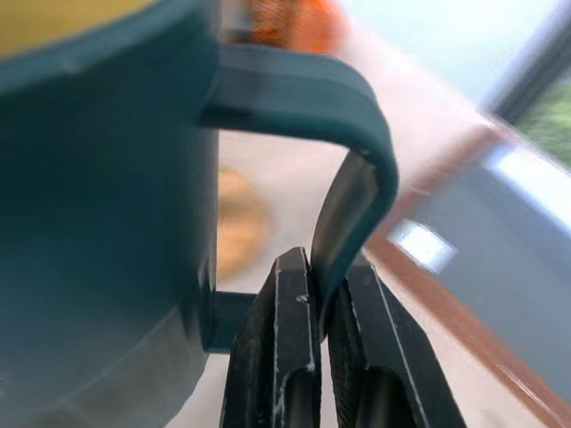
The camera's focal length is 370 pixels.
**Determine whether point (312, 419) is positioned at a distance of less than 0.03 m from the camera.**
No.

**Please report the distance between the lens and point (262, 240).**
0.286 m.

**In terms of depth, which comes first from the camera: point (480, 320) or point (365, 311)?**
Point (365, 311).

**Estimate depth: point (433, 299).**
0.294 m.

